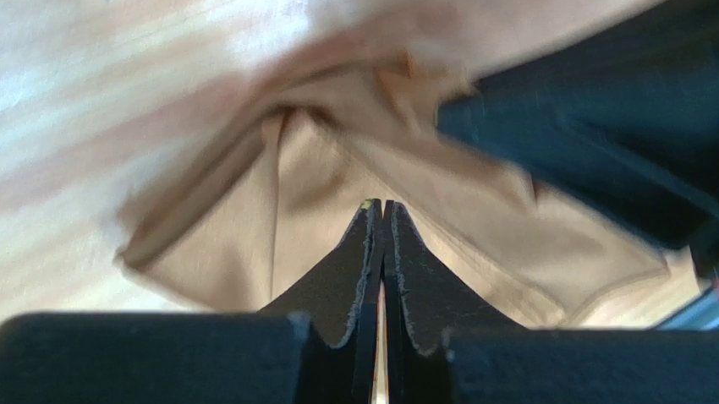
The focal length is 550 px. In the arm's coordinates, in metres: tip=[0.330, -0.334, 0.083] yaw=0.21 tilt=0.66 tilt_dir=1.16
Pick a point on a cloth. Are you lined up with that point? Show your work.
Cloth: at (331, 145)
Spot straight below the gripper: (306, 131)
Error right in the image: about 0.010 m
Error up in the image: about -0.007 m
Image right, in the arm's axes = (cos(yaw), sin(yaw)) = (cos(0.21), sin(0.21)) = (0.978, 0.208)
Image up, in the arm's axes = (-sin(yaw), cos(yaw)) = (-0.208, 0.978)
Move = error right * image right + error up * image up = 0.010 * (0.978, 0.208) + (-0.007) * (-0.208, 0.978) = (0.011, -0.005) m
Target = tip + move = (0.330, -0.334) + (0.011, -0.005) = (0.341, -0.339) m
Length of the move = sqrt(0.011^2 + (-0.005)^2) = 0.012 m
Lined up (within 0.02 m)? 0.012 < 0.02, so yes
